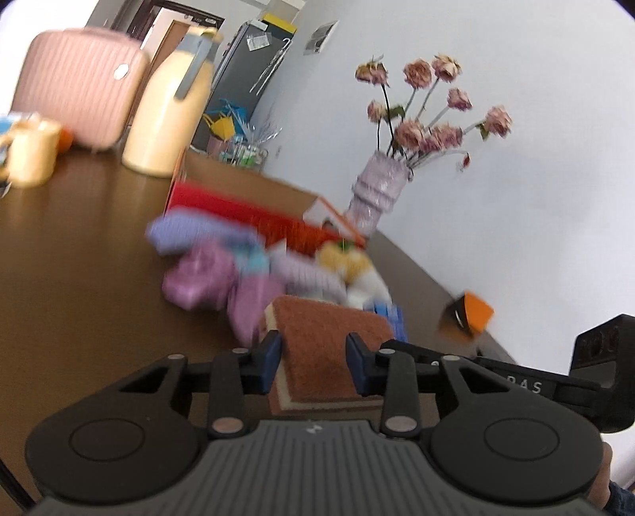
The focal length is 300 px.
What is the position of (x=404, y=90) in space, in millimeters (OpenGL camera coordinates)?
(387, 758, -1089)

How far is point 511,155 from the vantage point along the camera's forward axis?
0.687 metres

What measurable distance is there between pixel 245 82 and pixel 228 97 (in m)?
0.242

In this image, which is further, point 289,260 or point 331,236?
point 331,236

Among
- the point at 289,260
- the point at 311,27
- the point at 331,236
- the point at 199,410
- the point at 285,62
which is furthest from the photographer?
the point at 285,62

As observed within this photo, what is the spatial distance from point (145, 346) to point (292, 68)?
2.704 meters

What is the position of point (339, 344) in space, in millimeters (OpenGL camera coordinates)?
(13, -45, -164)

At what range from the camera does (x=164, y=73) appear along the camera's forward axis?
41.6cm

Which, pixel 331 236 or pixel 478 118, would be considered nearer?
pixel 331 236

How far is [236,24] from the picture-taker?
3.282 m

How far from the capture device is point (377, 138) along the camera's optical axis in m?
1.208

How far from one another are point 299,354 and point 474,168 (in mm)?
886

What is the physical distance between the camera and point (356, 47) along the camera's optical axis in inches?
57.19

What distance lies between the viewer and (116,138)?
1.524ft

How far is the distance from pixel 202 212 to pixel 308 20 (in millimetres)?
3042

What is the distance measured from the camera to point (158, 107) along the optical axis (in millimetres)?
439

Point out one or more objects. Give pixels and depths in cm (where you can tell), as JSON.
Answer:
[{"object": "brown table", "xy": [79, 258], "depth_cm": 23.7}, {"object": "yellow mug", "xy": [32, 155]}, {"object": "red box", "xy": [238, 214], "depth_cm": 39.2}, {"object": "pink case", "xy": [79, 83]}, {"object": "tall yellow jug", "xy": [167, 115], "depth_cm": 45.2}]

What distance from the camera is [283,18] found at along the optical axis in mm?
2698
